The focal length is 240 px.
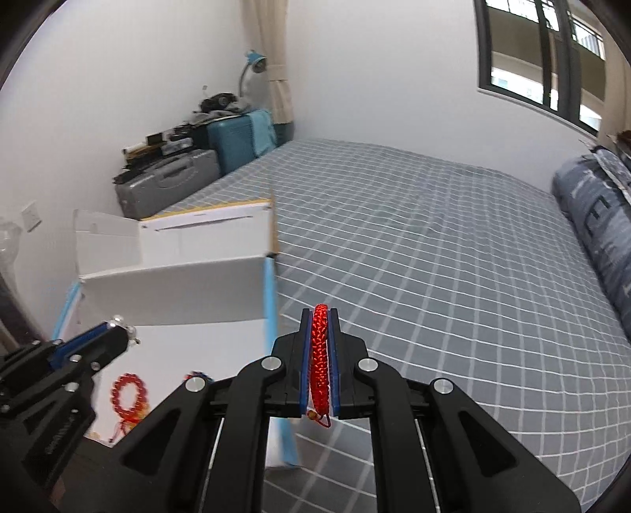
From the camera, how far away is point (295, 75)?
105.5 cm

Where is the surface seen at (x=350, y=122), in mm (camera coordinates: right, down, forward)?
(144, -690, 1101)

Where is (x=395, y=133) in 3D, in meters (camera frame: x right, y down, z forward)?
(0.354, -0.598, 1.031)

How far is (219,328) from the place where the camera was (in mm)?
342

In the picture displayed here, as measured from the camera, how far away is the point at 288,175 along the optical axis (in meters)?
0.92

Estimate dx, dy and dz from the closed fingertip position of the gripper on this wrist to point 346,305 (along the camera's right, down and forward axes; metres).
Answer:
(0.039, 0.041, 0.263)

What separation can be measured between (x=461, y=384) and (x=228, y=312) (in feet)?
1.15

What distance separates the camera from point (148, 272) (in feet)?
0.88

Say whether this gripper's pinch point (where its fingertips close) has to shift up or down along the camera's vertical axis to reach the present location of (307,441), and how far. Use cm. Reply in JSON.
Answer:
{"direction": "down", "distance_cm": 17.4}

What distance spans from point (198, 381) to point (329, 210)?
653 mm

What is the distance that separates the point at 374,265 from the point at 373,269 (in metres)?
0.01

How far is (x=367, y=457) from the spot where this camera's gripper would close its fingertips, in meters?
0.20

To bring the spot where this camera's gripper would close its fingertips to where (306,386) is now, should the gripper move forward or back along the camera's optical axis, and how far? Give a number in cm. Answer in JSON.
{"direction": "back", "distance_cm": 5.8}

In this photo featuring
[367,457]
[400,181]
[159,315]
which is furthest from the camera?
[400,181]

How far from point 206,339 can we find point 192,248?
0.25 m

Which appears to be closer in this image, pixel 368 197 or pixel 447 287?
pixel 447 287

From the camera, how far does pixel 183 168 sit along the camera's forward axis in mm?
826

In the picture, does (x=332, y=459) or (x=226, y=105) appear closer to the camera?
(x=332, y=459)

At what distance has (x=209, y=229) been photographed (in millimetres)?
494

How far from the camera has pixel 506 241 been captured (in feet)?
1.84

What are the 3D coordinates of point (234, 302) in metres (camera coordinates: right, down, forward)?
(-0.125, 0.064, 0.326)

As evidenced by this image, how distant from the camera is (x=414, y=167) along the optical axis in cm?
93.3

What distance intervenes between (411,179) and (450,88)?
20.19 inches

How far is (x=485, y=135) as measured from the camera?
812mm

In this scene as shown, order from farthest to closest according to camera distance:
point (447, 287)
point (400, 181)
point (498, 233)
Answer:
point (400, 181), point (498, 233), point (447, 287)

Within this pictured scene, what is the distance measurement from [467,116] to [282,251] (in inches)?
39.74

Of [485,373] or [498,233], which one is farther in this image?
[498,233]
